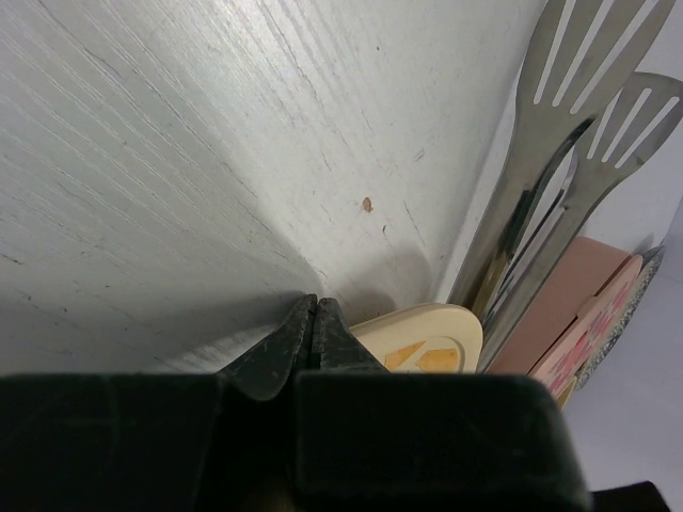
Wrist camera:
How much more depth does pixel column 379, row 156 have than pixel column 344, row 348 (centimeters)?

4.4

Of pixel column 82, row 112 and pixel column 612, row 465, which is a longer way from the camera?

pixel column 612, row 465

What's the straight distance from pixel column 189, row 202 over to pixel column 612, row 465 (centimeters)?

96.9

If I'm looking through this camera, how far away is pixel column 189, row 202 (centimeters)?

10.1

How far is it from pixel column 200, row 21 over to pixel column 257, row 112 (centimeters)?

2.3

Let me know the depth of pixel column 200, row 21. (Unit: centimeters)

8.5

